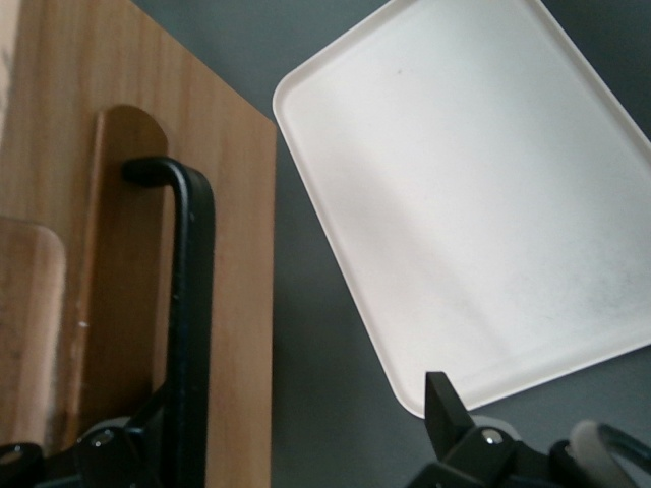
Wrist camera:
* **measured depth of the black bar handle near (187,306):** 124 millimetres
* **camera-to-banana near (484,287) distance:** Can't see any banana
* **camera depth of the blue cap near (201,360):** Not in the image
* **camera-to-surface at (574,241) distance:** 317 millimetres
